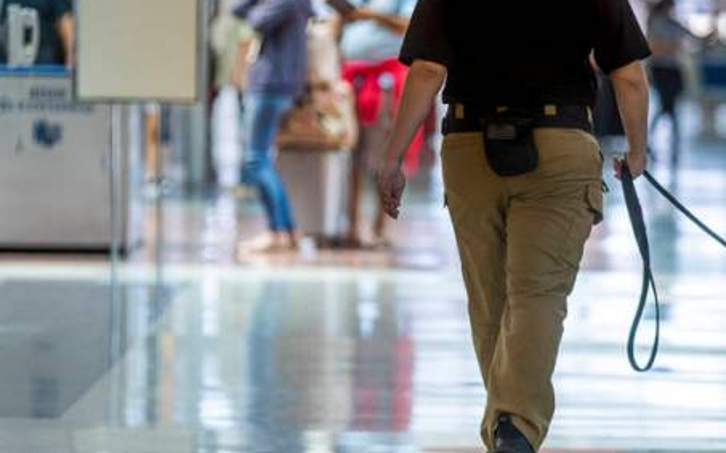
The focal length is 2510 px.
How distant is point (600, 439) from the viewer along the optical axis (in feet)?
24.0

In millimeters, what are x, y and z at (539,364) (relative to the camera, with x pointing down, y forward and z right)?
(345, 6295, 442)

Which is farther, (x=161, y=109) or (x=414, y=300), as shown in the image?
(x=161, y=109)

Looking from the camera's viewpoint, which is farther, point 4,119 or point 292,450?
point 4,119

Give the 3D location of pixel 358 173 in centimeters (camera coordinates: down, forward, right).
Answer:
(-29, 1385, -3)

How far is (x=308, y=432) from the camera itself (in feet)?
24.1

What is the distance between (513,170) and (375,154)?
7.84 m

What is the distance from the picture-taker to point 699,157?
24.4m

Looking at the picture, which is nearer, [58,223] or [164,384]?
[164,384]

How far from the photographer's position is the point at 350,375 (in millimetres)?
8669

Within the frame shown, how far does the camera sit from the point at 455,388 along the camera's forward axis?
8.38m

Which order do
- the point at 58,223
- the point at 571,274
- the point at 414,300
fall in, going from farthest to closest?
the point at 58,223 → the point at 414,300 → the point at 571,274

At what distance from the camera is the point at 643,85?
623 cm

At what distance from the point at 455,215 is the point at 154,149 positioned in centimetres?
1114

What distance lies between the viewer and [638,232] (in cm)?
669

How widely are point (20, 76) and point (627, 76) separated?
7.35 metres

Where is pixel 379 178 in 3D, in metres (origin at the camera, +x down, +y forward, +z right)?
(-0.13, 6.61, 0.04)

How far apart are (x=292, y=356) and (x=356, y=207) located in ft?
15.4

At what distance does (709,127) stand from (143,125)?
15.0 m

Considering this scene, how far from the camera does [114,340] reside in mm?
9494

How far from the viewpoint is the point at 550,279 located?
6289mm

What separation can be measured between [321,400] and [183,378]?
2.22 ft

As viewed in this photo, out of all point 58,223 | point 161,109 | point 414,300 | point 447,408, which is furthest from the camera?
point 161,109
